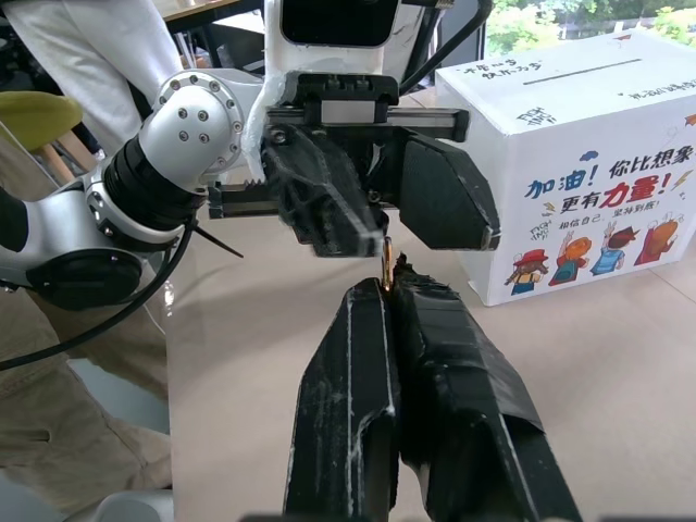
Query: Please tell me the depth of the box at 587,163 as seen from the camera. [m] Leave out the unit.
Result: 0.305
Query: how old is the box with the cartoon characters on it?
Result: i can't tell its age from a photo.
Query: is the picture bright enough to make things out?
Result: yes, it's well lit
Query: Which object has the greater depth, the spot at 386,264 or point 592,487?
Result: point 592,487
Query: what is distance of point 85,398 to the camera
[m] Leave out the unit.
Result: 0.702
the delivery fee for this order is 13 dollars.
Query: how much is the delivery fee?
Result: 13 dollars
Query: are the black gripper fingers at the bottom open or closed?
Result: closed, or very nearly
